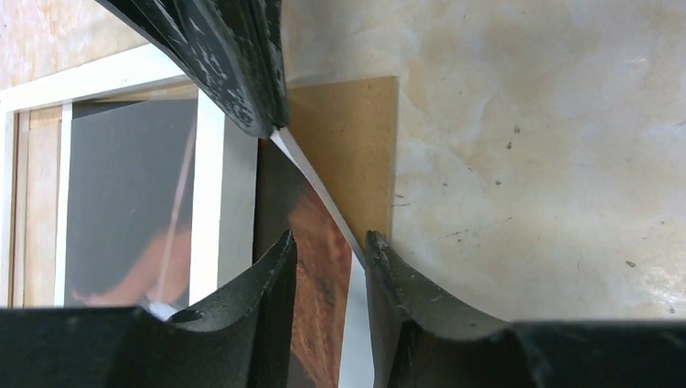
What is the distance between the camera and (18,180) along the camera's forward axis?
0.381 meters

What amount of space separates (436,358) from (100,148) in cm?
30.4

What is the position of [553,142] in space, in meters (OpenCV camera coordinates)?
(0.066, -0.016, 0.124)

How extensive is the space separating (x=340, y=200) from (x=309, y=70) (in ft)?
0.199

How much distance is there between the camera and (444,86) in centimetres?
14.3

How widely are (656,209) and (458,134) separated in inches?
2.36

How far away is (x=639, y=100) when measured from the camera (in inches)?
4.41

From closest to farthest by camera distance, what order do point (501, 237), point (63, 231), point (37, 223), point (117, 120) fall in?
point (501, 237), point (117, 120), point (63, 231), point (37, 223)

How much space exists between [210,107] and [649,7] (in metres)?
0.169

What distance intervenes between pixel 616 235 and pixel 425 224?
5.8 cm

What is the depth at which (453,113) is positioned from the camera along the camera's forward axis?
14.1 cm

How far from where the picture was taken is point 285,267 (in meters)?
0.123

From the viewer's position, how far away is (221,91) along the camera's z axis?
11.6 centimetres

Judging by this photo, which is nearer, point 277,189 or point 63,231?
point 277,189

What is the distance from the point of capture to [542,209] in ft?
0.413

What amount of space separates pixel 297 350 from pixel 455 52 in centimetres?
13.9

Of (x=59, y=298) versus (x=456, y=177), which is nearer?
(x=456, y=177)

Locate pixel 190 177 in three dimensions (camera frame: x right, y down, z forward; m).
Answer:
(-0.087, -0.009, 0.223)

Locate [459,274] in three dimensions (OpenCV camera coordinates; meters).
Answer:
(0.041, 0.028, 0.140)

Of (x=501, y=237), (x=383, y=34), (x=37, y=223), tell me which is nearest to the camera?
(x=501, y=237)

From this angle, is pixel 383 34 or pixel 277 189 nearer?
pixel 383 34

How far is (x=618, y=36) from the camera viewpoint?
115 mm

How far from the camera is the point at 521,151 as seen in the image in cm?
12.9
